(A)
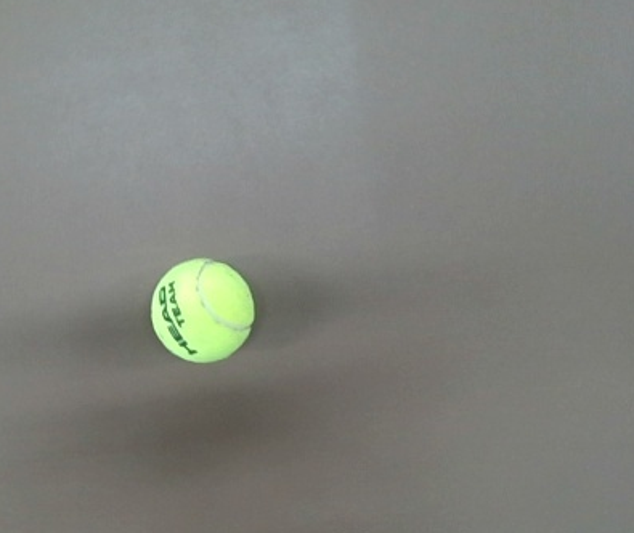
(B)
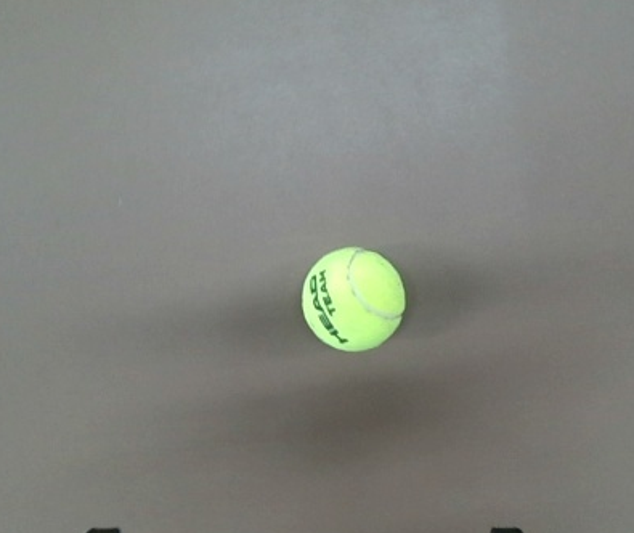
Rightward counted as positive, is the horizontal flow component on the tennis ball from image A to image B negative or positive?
positive
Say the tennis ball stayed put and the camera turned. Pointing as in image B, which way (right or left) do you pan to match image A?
right
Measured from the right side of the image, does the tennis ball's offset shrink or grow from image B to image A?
grow
